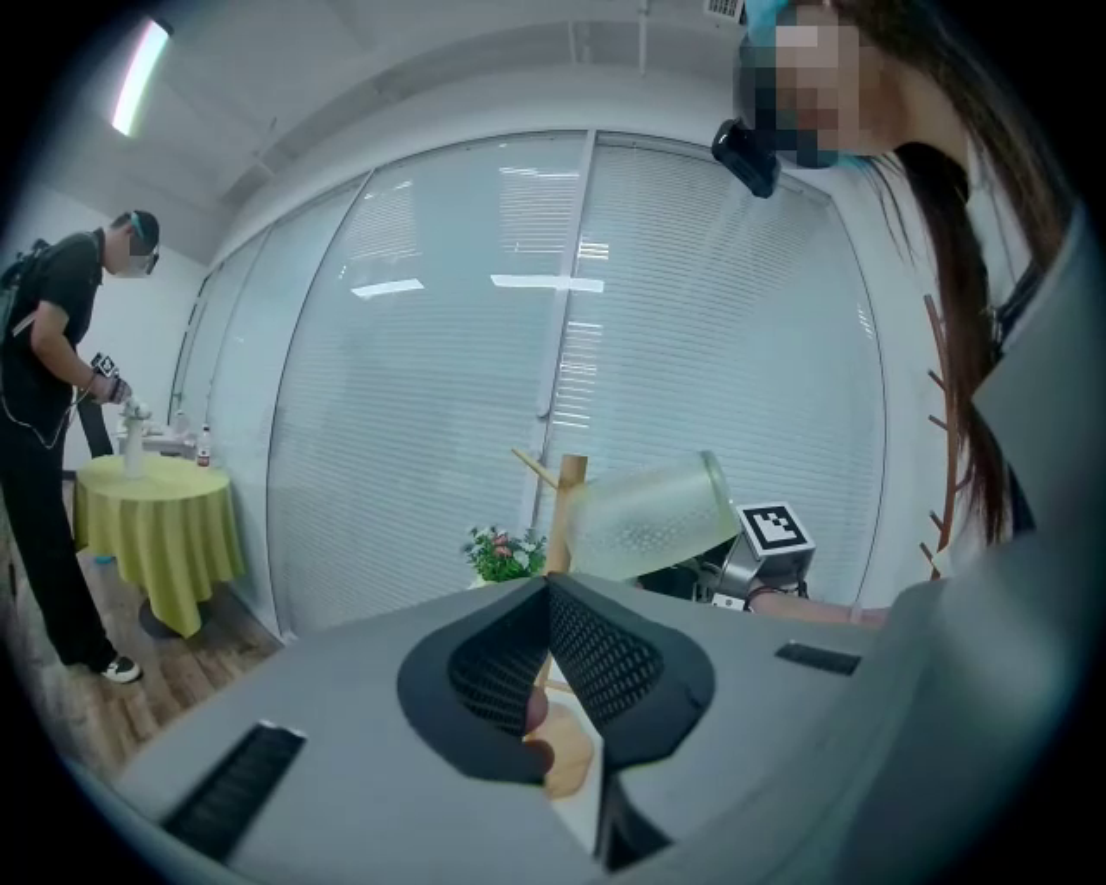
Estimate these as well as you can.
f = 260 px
(1) Is the cup seen at x=648, y=514 small enough across to fit a 1.2 inches opening? Return a boolean.
Solution: false
(2) How far away does the cup seen at x=648, y=514 sit from the point where this was shot? I need it in inches. Leave out the unit.
Solution: 5.4
